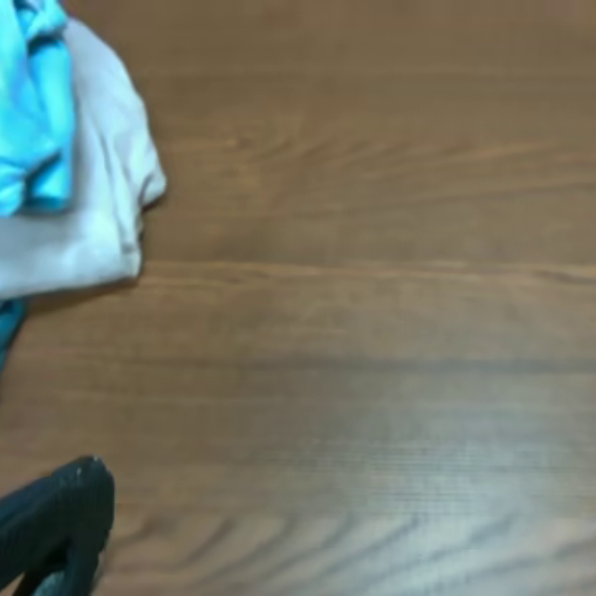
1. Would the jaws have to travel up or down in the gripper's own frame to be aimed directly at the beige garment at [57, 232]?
down
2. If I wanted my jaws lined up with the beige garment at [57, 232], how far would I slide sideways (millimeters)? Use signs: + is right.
-181
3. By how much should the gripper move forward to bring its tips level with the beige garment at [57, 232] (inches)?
8.8
